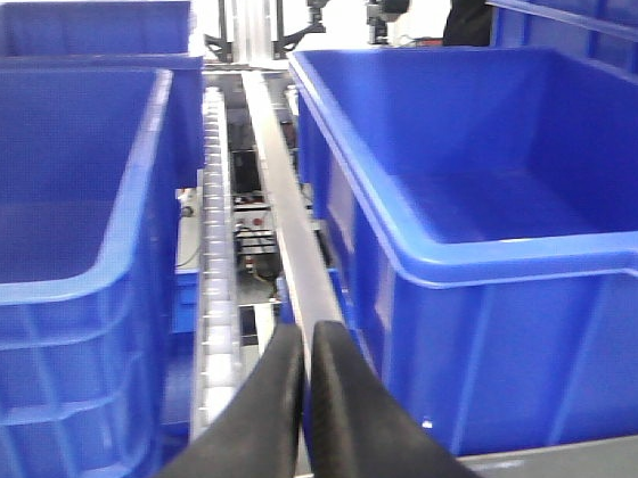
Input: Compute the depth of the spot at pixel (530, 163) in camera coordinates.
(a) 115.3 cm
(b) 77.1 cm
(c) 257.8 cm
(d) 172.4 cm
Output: (b)
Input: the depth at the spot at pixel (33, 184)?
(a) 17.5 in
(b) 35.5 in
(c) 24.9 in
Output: (c)
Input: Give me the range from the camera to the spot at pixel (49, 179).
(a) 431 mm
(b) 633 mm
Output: (b)
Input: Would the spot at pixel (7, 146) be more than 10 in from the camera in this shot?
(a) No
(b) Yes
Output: (b)
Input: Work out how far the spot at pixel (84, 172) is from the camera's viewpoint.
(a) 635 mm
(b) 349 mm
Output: (a)
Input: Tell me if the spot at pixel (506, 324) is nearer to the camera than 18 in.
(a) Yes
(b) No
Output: (a)
